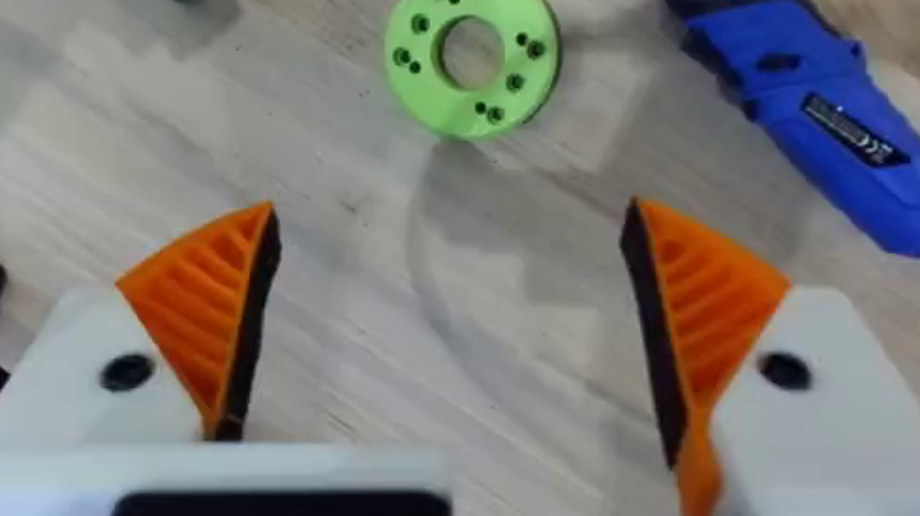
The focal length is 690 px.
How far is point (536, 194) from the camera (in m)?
0.377
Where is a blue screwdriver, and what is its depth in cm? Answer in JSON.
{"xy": [791, 68], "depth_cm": 30.4}
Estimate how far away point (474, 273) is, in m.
0.394
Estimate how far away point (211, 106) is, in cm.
40.6
